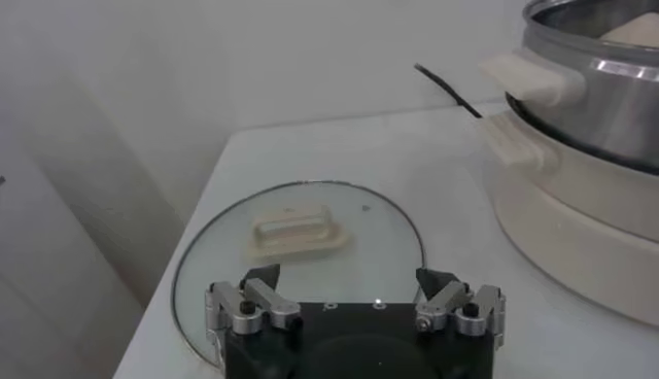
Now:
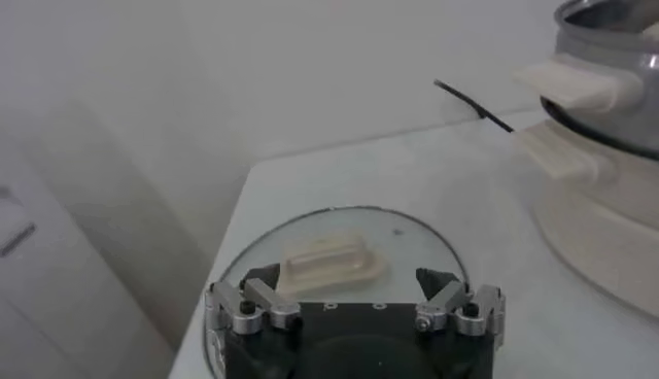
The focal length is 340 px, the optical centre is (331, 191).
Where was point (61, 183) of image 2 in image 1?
[30, 139]
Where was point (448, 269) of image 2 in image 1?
[407, 244]
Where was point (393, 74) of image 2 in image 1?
[375, 54]
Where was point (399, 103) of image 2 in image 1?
[378, 84]
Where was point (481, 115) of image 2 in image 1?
[458, 103]
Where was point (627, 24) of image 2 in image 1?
[589, 26]
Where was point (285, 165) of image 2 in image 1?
[263, 136]
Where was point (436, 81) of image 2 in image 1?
[416, 65]
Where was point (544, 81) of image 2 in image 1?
[504, 74]
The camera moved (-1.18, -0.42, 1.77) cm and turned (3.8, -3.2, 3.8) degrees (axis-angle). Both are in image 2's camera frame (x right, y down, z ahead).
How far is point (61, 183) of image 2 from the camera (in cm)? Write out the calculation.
Match in image 1: (30, 139)
Lens distortion: small
Corrected for the turn = (30, 139) rotated by (-3.8, 3.2, -3.8) degrees = (62, 182)
Parallax in x = 62 - 61 = 1 px, too small to triangulate
Depth ≈ 67.6 cm
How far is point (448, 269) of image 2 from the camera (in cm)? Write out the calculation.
Match in image 1: (407, 244)
Lens distortion: small
Corrected for the turn = (407, 244) rotated by (-3.8, 3.2, -3.8) degrees = (432, 262)
Parallax in x = 432 - 448 = -16 px
Pixels from centre = 432 - 331 = 101 px
Depth = (focal length × move right - pixels from centre × move ahead) / parallax = (340 × (-1.18) - 101 × 1.77) / (-16) = (-401.2 - 178.77) / (-16) = -579.97 / (-16) = 36.2 cm
